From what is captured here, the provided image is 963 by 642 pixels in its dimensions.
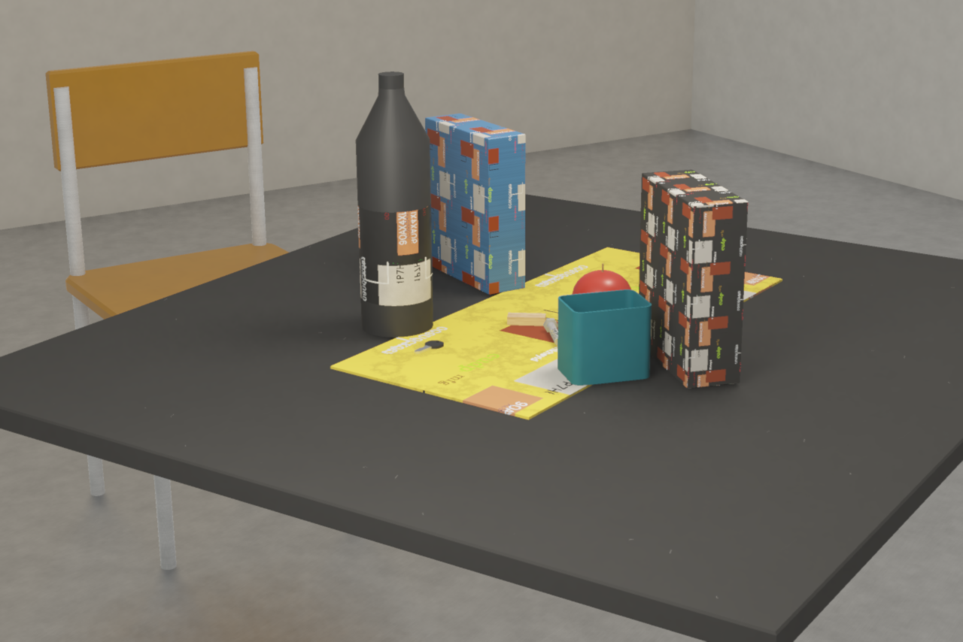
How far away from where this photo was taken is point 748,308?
2.03 meters

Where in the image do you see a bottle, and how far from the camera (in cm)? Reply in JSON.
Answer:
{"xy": [394, 216], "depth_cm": 188.0}

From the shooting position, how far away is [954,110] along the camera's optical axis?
5.38m

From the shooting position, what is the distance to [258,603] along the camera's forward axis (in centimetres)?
277.5

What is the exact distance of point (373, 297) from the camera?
6.300ft

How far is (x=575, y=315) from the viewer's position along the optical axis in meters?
1.74

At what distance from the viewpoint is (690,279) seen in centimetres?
171.8

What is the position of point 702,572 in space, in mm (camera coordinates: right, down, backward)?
(187, 213, -1352)

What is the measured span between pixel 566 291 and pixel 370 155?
1.212 feet

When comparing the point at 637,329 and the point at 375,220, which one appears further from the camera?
the point at 375,220

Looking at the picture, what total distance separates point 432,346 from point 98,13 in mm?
3601

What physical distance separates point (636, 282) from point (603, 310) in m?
0.33

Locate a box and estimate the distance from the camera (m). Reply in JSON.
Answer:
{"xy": [478, 202], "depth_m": 2.069}

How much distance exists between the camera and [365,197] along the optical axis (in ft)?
6.19

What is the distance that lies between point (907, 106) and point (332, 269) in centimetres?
380.4

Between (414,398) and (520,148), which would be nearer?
(414,398)

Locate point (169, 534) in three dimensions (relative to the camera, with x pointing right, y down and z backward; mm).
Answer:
(-560, 383, -2877)

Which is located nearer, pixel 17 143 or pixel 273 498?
pixel 273 498

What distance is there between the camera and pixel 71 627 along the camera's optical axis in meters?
2.70
